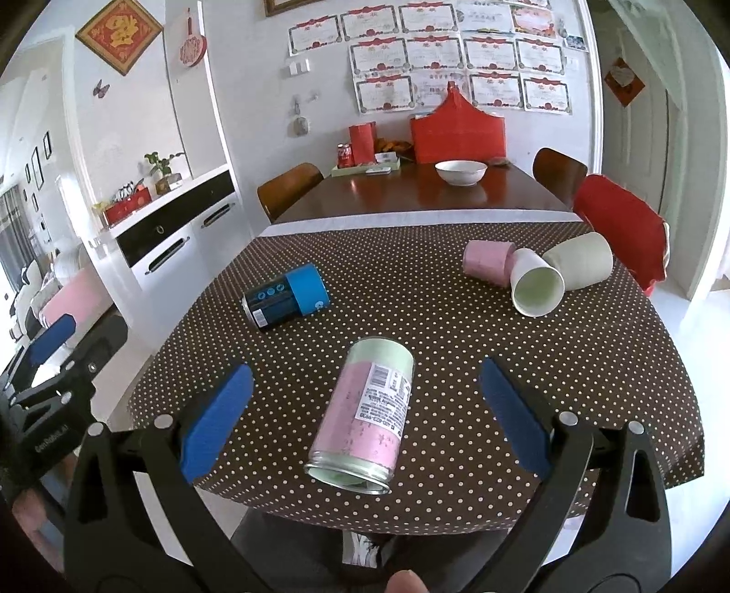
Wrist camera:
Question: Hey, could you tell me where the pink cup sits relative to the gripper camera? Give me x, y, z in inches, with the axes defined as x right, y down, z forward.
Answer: (6.8, -1.2, 14.7)

